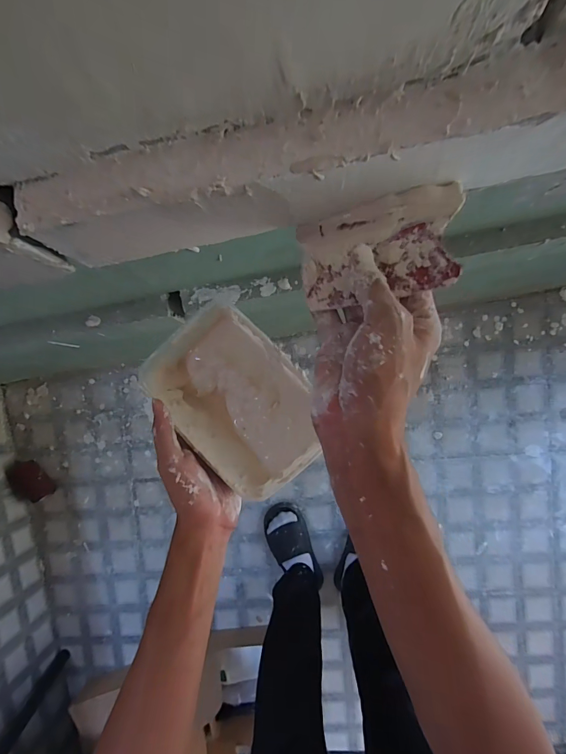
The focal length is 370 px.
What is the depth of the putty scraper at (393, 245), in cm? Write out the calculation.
Endpoints: (297, 240), (464, 201)
True size ≈ 12.1 cm
Apparent size = √((464 - 297)² + (240 - 201)²) = 171 px
Distance from the camera = focal length × true size / apparent size = 370 × 12.1 / 171 = 26.2 cm
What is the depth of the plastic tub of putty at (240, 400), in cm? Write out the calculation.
Endpoints: (175, 332), (302, 472)
True size ≈ 17.9 cm
Apparent size = √((302 - 175)² + (472 - 332)²) = 189 px
Distance from the camera = focal length × true size / apparent size = 370 × 17.9 / 189 = 35.0 cm
